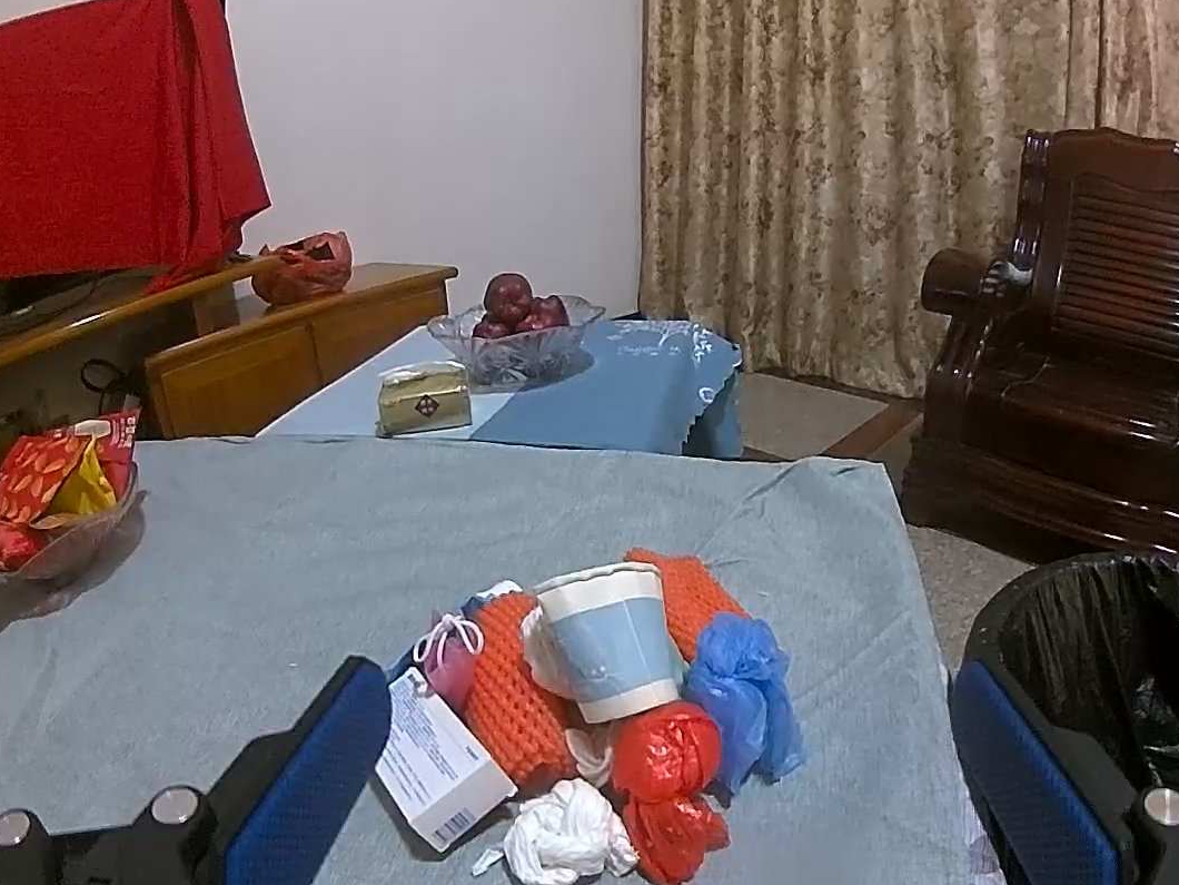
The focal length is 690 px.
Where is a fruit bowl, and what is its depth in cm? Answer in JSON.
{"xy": [517, 326], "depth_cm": 95.7}
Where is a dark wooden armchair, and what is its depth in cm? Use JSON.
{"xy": [1101, 347], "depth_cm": 157.3}
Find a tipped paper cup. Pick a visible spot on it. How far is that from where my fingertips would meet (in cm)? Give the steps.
Where the fingertips would meet: pixel (673, 657), depth ~ 13.1 cm
Tipped paper cup: pixel (607, 642), depth ~ 32.2 cm
Forward = object depth - fingertip depth = 32.2 - 13.1 = 19.1 cm
Right of the fingertips ~ -3.2 cm
Down from the fingertips ~ 4.4 cm
Total distance = sqrt(forward**2 + right**2 + down**2) = sqrt(19.1**2 + (-3.2)**2 + 4.4**2) = 19.9 cm
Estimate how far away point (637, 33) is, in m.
2.384
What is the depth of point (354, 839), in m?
0.302
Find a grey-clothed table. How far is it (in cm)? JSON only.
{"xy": [223, 591], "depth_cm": 50.4}
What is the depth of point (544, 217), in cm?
230.2
